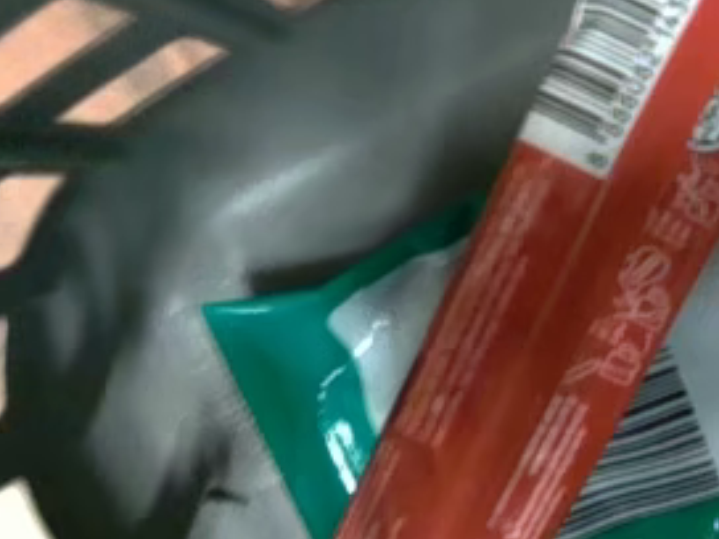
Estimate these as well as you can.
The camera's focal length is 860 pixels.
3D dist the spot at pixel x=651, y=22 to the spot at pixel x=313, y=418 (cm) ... 7.4
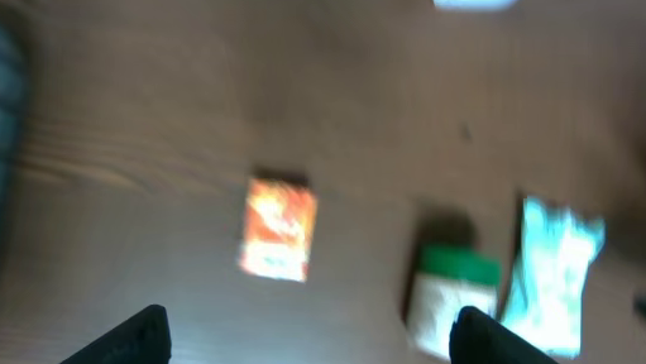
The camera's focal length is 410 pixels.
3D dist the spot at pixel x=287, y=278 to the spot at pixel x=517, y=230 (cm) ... 23.0
